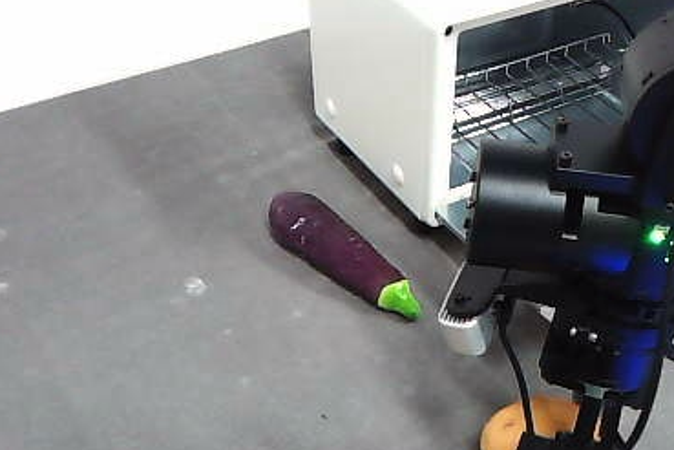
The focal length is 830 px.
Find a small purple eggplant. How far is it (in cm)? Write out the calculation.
Location: (304, 224)
Edge pixels: (332, 277), (360, 236)
Size in pixels = √((360 - 332)² + (277 - 236)²) = 50 px
True size ≈ 3.9 cm
Distance from the camera = focal length × true size / size in pixels = 830 × 3.9 / 50 = 64.7 cm
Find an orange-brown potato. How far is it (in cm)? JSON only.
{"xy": [556, 412], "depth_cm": 51.2}
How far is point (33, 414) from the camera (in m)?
0.564
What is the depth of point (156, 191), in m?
0.746
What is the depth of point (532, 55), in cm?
83.4
